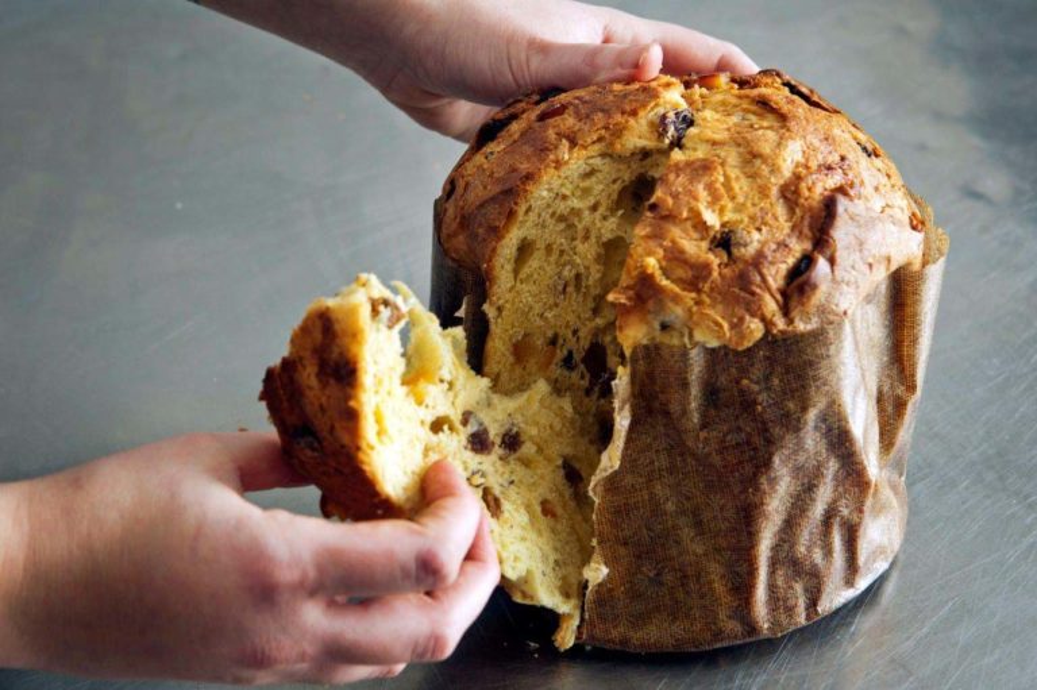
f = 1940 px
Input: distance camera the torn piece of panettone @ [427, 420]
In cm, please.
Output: I'd say 63.8 centimetres.
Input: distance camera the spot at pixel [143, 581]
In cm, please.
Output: I'd say 56.8 centimetres.
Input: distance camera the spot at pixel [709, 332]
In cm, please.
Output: I'd say 60.6 centimetres.
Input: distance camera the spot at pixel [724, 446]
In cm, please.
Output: I'd say 63.5 centimetres.
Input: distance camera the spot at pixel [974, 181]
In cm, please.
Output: I'd say 93.8 centimetres.
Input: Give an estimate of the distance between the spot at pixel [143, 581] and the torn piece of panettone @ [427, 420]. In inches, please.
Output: Just about 4.5 inches.
